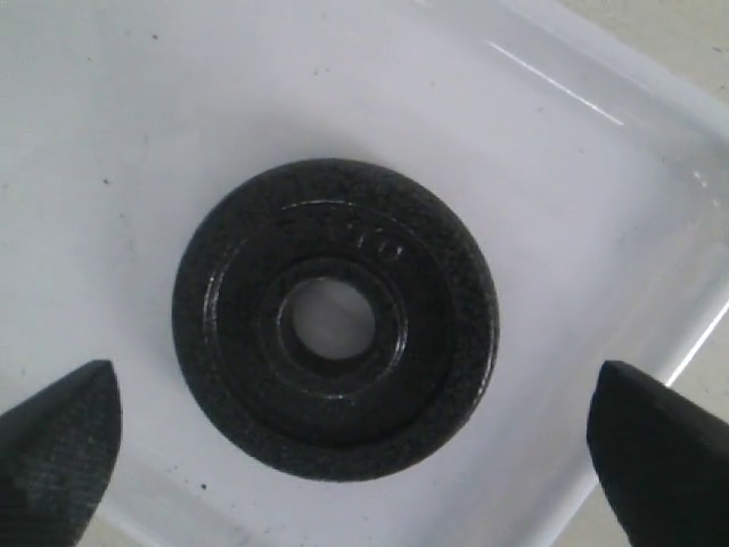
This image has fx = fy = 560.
Question: Laying a cloth over one half of the frame, right or left, which half leaves the part of the white tray located at 138,127 uncovered?
Answer: right

Question: Panning which way, right or left, would carry the white tray located at 138,127 out of view before it ever reaches the centre?
Answer: right

